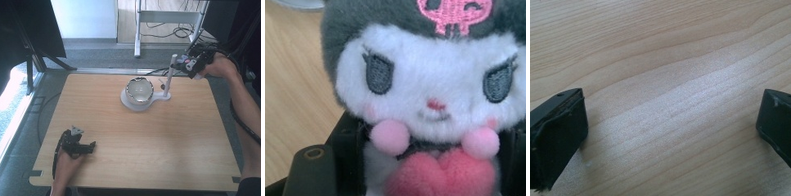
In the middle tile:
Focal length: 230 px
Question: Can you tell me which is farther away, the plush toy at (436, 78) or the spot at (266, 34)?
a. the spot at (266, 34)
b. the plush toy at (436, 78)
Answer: a

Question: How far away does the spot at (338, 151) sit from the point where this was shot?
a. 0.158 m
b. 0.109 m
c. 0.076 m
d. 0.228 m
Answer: c

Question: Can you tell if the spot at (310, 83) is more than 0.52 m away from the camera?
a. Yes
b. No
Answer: b

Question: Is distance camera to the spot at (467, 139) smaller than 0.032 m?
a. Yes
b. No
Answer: b

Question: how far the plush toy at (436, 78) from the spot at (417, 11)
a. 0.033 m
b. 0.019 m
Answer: b

